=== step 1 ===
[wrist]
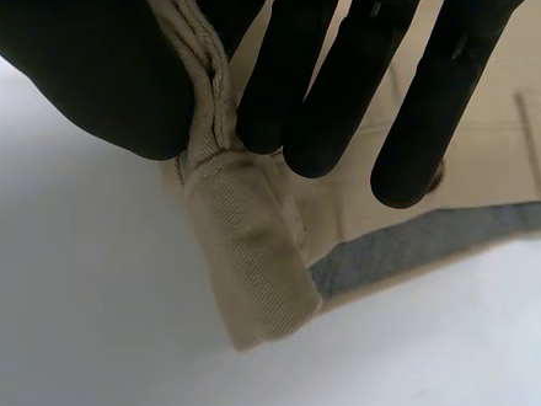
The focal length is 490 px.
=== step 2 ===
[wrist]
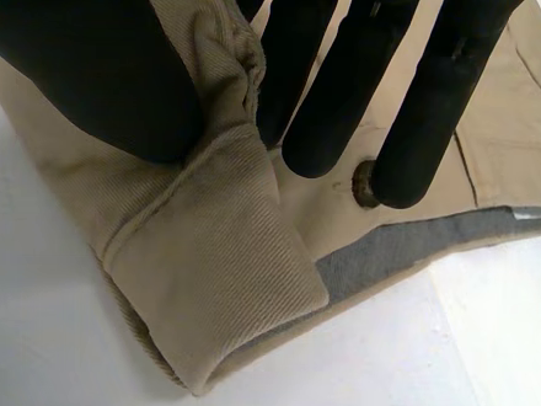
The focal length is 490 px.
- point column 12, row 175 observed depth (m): 0.13
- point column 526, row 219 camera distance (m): 0.29
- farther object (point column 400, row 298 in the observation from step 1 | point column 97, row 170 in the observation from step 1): point column 400, row 298 in the observation from step 1
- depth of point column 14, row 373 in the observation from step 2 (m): 0.11
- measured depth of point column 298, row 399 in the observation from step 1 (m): 0.17
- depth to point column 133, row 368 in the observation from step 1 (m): 0.15
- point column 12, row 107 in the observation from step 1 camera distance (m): 0.15
